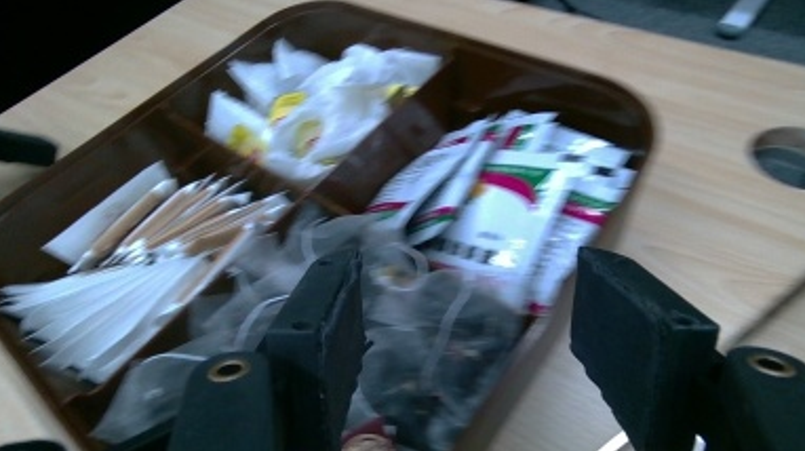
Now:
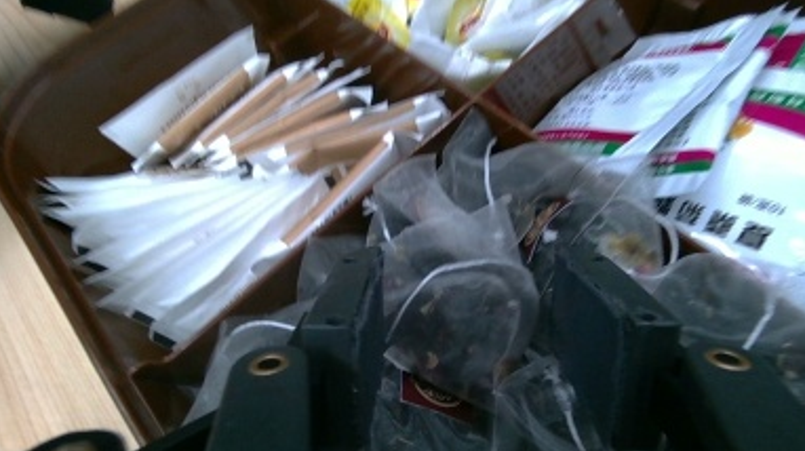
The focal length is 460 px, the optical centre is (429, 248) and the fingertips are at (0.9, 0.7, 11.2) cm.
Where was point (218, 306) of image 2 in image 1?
[130, 353]
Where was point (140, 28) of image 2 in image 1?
[76, 169]
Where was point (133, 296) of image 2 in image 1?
[67, 356]
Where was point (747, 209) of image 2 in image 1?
[485, 241]
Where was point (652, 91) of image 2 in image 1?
[430, 172]
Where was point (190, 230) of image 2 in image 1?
[109, 305]
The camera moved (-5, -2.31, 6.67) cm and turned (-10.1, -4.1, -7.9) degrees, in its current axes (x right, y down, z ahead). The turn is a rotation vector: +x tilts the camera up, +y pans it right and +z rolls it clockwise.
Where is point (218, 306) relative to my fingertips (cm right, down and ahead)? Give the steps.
Same point in image 1: (130, 353)
Lens distortion: small
With the camera's turn undone = (130, 353) rotated by (10.1, 4.1, 7.9) degrees = (174, 231)
Shift in y = 231 - 306 = -75 px
Pixels from centre = 231 - 248 = -17 px
Depth = (focal length · move down - pixels from centre · move ahead) / shift = (460 · (-2.31) - (-17) · 6.67) / (-75) = (-1062.6 - (-113.39)) / (-75) = -949.21 / (-75) = 12.7 cm
Right of the camera = (x - centre x) · depth / focal length = (218 - 429) · 12.7 / 460 = -5.8 cm
Down from the camera = (y - centre y) · depth / focal length = (306 - 248) · 12.7 / 460 = 1.6 cm
Offset = (right, down, depth) - fingertips = (-5.8, 1.6, 12.7) - (0.9, 0.7, 11.2) = (-6.7, 0.9, 1.5) cm
Between the fingers? no
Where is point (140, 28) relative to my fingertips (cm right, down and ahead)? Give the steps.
Same point in image 1: (76, 169)
Lens distortion: small, but the parallax is too slight for a reliable depth
Estimated depth ≈ 17.4 cm
Right of the camera ≈ -11.1 cm
Down from the camera ≈ -8.4 cm
Offset = (right, down, depth) - fingertips = (-11.1, -8.4, 17.4) - (0.9, 0.7, 11.2) = (-12.0, -9.1, 6.2) cm
Between the fingers? no
